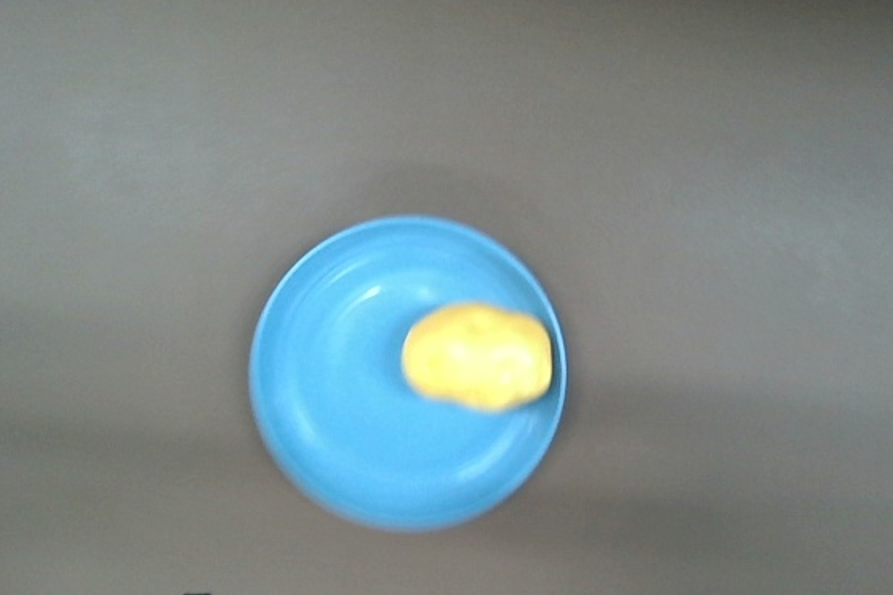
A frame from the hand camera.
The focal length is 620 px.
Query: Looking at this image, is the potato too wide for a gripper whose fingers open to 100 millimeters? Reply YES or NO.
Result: NO.
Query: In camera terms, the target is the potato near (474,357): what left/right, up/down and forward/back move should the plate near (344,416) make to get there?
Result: 83 millimeters right, 37 millimeters up, 49 millimeters back.
